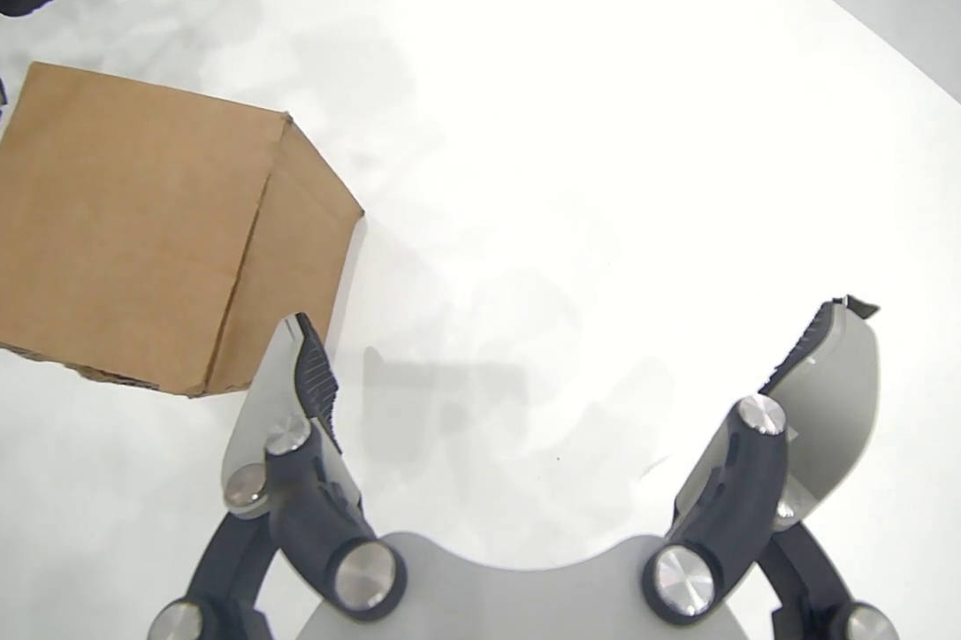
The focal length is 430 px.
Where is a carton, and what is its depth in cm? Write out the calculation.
Pixel: (160, 228)
Endpoints: (133, 385), (198, 95)
Size in the image = sqrt((198 - 133)**2 + (385 - 95)**2) = 297 px
Physical size ~ 8.1 cm
Depth = focal length * physical size / size in the image = 430 * 8.1 / 297 = 11.7 cm
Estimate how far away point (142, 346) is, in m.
0.11
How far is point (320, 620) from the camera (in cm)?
5.6
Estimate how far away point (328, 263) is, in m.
0.17
